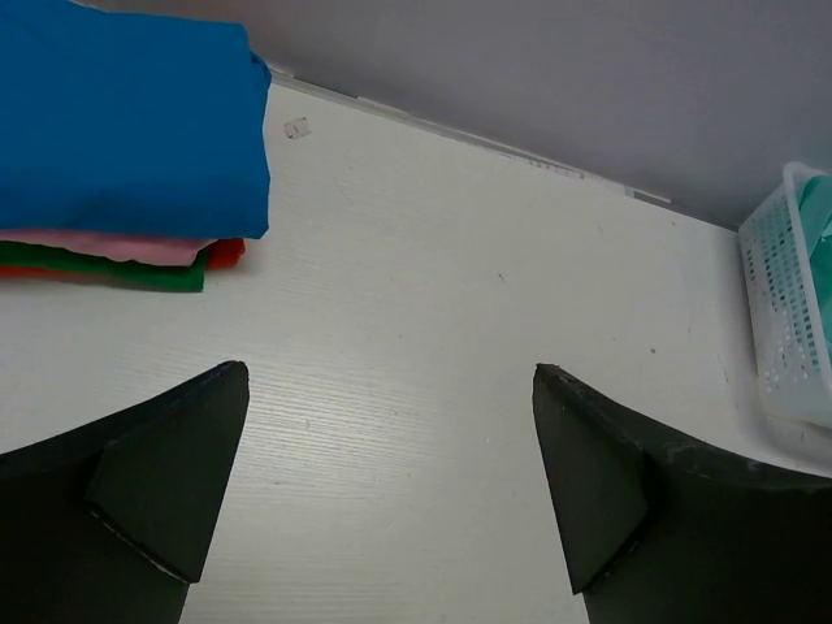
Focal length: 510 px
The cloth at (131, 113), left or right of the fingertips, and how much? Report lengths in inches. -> Left 7.6 inches.
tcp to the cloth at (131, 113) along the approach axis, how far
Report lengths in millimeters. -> 261 millimeters.
